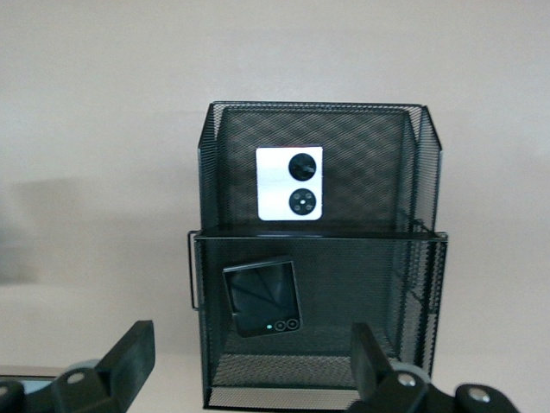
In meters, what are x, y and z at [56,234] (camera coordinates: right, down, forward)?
(-0.320, 0.041, 0.487)

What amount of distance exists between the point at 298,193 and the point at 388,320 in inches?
10.06

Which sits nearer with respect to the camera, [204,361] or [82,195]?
[204,361]

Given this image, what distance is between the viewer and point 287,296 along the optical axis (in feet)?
1.146

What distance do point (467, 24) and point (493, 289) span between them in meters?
0.371

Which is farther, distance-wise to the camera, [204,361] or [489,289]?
[489,289]

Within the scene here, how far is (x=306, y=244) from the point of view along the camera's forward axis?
1.567ft

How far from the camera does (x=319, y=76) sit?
43.7cm

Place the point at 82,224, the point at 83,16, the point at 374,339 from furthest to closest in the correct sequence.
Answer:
the point at 82,224 > the point at 83,16 > the point at 374,339

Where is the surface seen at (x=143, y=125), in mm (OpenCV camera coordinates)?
(-178, -110, 454)

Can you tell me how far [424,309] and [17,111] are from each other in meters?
0.575

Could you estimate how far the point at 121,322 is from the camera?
1.684ft

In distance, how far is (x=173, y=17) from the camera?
1.400 feet

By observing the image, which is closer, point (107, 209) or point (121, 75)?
point (121, 75)

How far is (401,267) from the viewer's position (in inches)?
17.34

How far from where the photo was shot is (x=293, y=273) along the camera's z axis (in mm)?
344

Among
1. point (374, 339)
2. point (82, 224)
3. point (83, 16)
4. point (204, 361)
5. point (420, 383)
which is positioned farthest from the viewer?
point (82, 224)

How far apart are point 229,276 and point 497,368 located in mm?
467

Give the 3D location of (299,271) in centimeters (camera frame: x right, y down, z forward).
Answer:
(3.5, 9.5, 48.7)

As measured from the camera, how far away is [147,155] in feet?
1.517

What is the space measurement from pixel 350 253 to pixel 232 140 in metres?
0.230

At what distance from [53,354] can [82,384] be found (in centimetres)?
54.7

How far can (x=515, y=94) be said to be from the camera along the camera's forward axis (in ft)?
1.428
